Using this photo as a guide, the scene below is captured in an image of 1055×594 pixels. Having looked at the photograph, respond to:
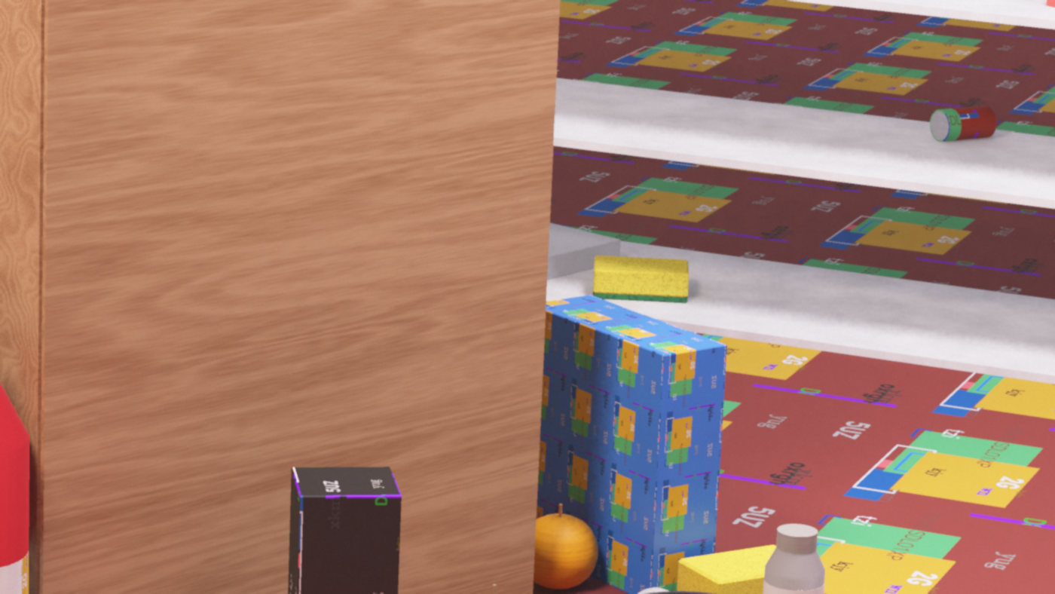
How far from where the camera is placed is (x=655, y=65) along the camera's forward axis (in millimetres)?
4877

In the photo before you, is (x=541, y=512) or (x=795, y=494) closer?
(x=541, y=512)

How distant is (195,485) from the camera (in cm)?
241.0

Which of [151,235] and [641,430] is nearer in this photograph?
[151,235]

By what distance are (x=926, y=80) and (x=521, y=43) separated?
7.794ft

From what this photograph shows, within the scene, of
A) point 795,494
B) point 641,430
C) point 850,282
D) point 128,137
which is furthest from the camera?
point 850,282

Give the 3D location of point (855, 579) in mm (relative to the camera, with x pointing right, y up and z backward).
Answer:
(261, -225, -2802)

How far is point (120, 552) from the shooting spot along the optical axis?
7.781 ft

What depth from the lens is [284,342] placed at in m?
2.443

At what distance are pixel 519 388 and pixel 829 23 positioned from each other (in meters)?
2.714

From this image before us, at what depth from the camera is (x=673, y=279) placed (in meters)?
3.581

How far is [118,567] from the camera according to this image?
7.787 ft

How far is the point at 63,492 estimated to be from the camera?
91.49 inches

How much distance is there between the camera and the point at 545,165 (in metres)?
2.601

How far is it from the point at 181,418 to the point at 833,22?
3007 mm

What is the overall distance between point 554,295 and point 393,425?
1069mm

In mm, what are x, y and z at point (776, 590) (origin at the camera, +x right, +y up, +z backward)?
(184, -217, -2599)

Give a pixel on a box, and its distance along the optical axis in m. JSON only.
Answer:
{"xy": [631, 437], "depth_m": 2.716}
